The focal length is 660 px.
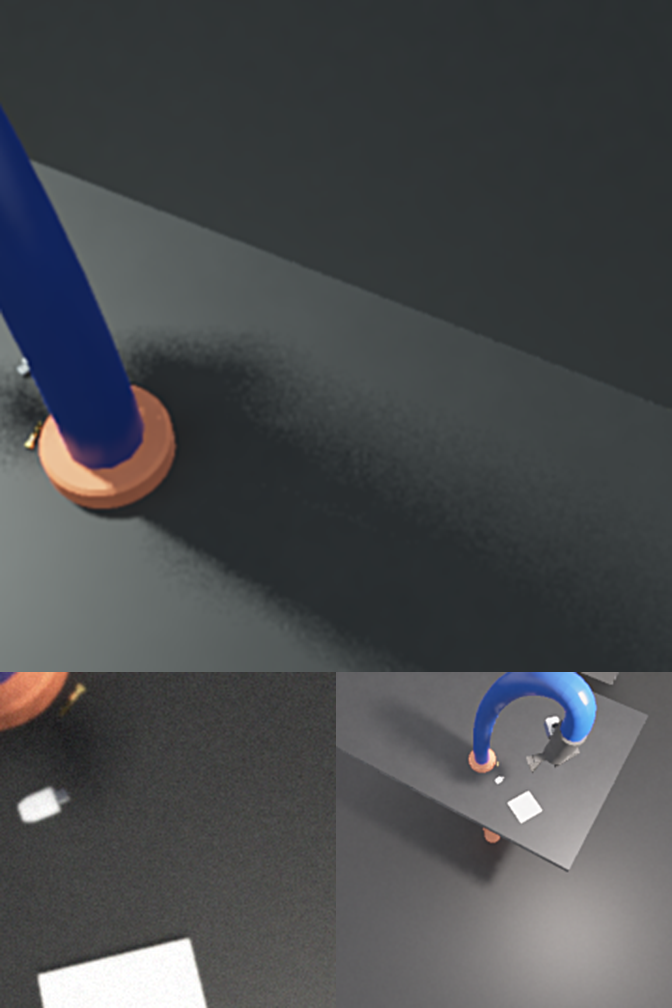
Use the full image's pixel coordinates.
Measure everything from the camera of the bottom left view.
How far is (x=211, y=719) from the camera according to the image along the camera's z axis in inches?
14.67

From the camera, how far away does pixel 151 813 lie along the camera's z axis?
0.364 meters

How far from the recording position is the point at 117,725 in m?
0.377

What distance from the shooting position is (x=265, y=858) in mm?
352

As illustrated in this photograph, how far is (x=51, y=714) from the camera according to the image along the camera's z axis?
1.257 feet

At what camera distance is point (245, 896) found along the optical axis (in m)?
0.349
